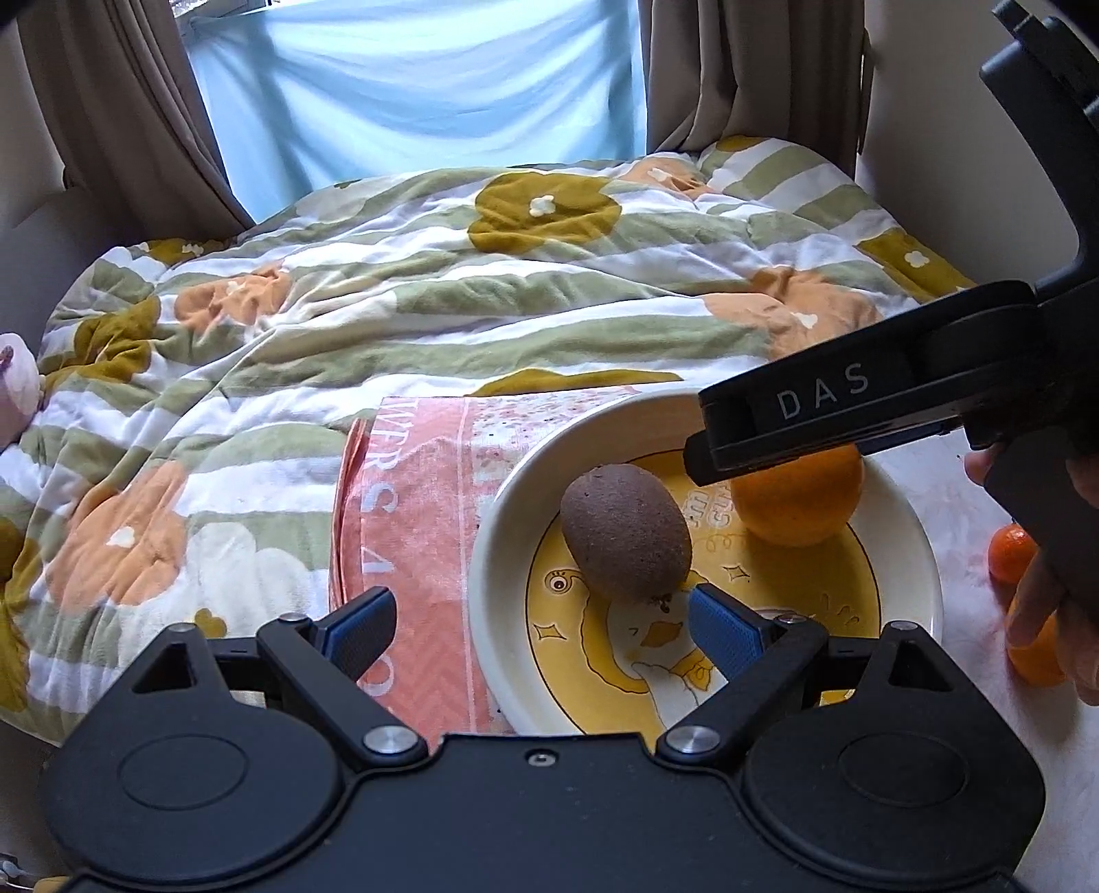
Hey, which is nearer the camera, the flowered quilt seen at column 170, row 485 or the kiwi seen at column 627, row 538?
the kiwi

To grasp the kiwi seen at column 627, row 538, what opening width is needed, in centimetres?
4.6 cm

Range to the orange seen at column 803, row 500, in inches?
7.3 in

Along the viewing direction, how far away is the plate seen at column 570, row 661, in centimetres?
19.6 cm

